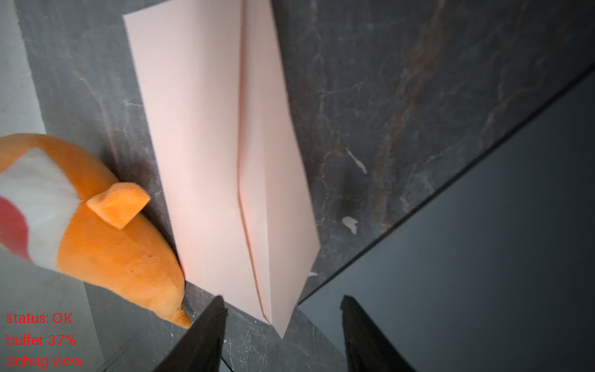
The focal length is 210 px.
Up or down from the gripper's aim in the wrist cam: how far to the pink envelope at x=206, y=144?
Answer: Approximately 4.7 centimetres up.
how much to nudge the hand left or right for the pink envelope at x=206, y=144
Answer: Something like 5.8 centimetres to the left.
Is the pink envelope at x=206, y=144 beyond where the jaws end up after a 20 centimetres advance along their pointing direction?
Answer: no
